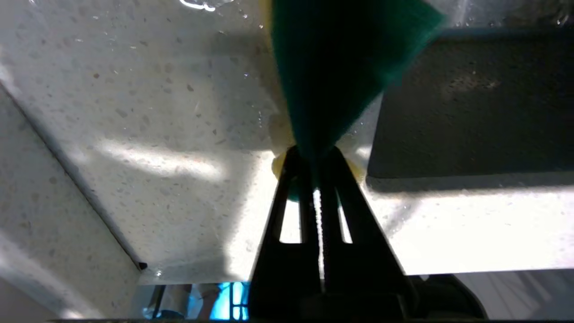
Give the depth of the surface at (410, 199) relative to the camera. Reply in plain English.
Answer:
Estimated at 17.3cm.
Is the distance from the camera to the surface at (60, 58) smaller than the distance from the camera to the surface at (460, 53)?
Answer:
Yes
Work out whether the surface at (138, 243) or the surface at (205, 46) is the more distant one. Reply in plain English.
Answer:
It would be the surface at (138, 243).
From this vantage point, how far off is the surface at (406, 198)? Reply in plain English.
Answer:
17.3cm from the camera.
Compute the depth of the surface at (81, 220) in camera coordinates. Reply in plain English.
Answer:
Somewhere near 16.2cm.
If you stretched a string from the surface at (138, 243) straight to the surface at (410, 199), how long would it be? Reply in plain English.
Answer:
That's roughly 18.1cm.
